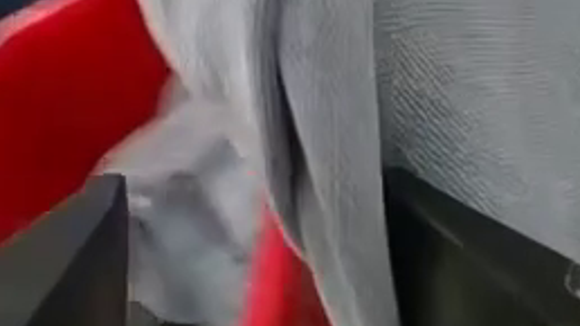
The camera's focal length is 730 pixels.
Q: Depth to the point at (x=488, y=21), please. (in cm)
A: 11.6 cm
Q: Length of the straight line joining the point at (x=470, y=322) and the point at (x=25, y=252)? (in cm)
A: 4.8 cm
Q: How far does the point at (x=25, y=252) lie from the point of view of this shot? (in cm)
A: 7.6 cm
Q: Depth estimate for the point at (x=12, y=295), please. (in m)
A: 0.067 m
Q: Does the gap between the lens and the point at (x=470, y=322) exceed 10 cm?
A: nope
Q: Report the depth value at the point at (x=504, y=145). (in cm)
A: 11.9 cm
